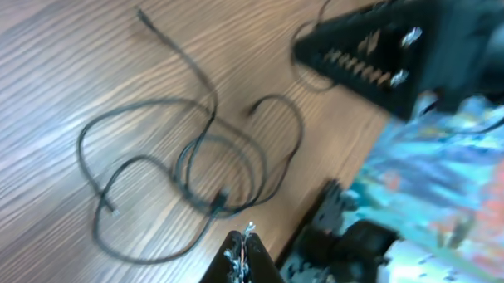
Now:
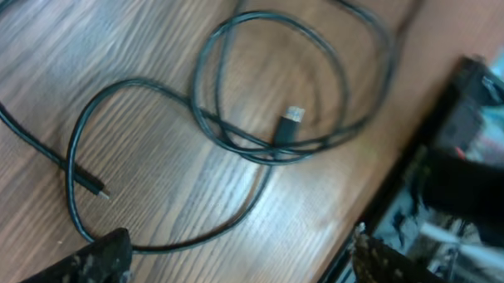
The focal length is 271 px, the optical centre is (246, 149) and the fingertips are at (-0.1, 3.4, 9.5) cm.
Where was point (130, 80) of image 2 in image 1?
[145, 157]
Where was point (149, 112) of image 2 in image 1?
[149, 175]
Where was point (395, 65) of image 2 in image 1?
[286, 176]
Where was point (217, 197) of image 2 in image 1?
[174, 234]
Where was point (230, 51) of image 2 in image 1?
[196, 152]
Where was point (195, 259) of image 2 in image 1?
[152, 276]
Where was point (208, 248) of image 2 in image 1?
[163, 269]
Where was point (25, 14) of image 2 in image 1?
[108, 121]
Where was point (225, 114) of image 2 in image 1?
[189, 183]
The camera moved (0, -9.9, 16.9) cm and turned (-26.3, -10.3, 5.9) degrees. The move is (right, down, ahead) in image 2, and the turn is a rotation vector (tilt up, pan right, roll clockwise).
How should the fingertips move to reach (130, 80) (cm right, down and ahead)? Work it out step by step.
In image 1: (145, 157)
Lens distortion: small
With the camera's turn undone = (145, 157) rotated by (26.3, 10.3, -5.9) degrees = (187, 37)
Disparity in x = 187 - 130 = 57 px
Pixels from centre = 187 - 246 = -59 px
Depth = (focal length × move right - pixels from centre × move ahead) / disparity = (271 × 0 - (-59) × 16.9) / 57 = (0 - (-997.1)) / 57 = 997.1 / 57 = 17.5 cm
Right of the camera = (x - centre x) × depth / focal length = (130 - 246) × 17.5 / 271 = -7.5 cm
Down from the camera = (y - centre y) × depth / focal length = (80 - 149) × 17.5 / 271 = -4.5 cm
From the fingertips = (right, down, depth) - fingertips = (-7.5, -4.5, 17.5) - (-0.1, 3.4, 9.5) = (-7.4, -7.9, 8.0) cm
Would closing now pinch that exact spot? no
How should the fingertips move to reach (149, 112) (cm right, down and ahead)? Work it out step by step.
In image 1: (149, 175)
Lens distortion: small
With the camera's turn undone = (149, 175) rotated by (26.3, 10.3, -5.9) degrees = (195, 55)
Disparity in y = 55 - 112 = -57 px
Pixels from centre = 55 - 149 = -94 px
Depth = (focal length × move down - pixels from centre × move ahead) / disparity = (271 × (-9.9) - (-94) × 16.9) / (-57) = (-2682.9 - (-1588.6)) / (-57) = -1094.3 / (-57) = 19.2 cm
Right of the camera = (x - centre x) × depth / focal length = (149 - 246) × 19.2 / 271 = -6.9 cm
Down from the camera = (y - centre y) × depth / focal length = (112 - 149) × 19.2 / 271 = -2.6 cm
From the fingertips = (right, down, depth) - fingertips = (-6.9, -2.6, 19.2) - (-0.1, 3.4, 9.5) = (-6.8, -6.0, 9.7) cm
Would closing now pinch that exact spot? no
